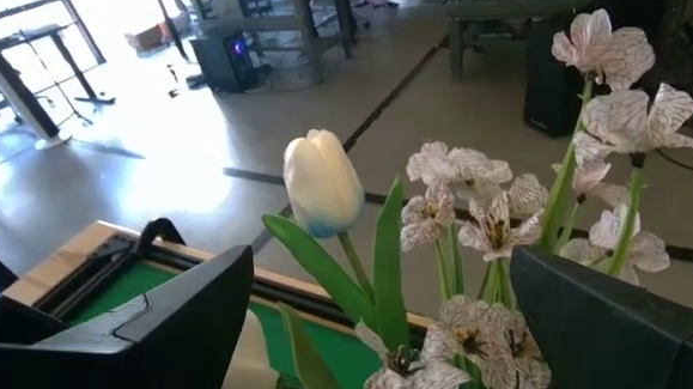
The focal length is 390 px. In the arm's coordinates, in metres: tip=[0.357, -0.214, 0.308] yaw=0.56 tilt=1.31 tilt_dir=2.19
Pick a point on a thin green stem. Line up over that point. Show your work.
Thin green stem: pixel (345, 238)
Going straight down, the gripper lands at: (416, 383)
Gap right in the picture: about -0.023 m
Gap up in the picture: about 0.054 m
Picture right, in the arm's axes = (cos(yaw), sin(yaw)) = (cos(0.56), sin(0.56)) = (0.847, 0.531)
Picture up, in the arm's axes = (-sin(yaw), cos(yaw)) = (-0.531, 0.847)
Move = gap right * picture right + gap up * picture up = -0.023 * (0.847, 0.531) + 0.054 * (-0.531, 0.847) = (-0.048, 0.034) m
New position = tip + move = (0.357, -0.214) + (-0.048, 0.034) = (0.309, -0.180) m
Length of the move = sqrt((-0.048)^2 + 0.034^2) = 0.059 m
Already lined up (within 0.02 m)? 0.059 >= 0.02, so no
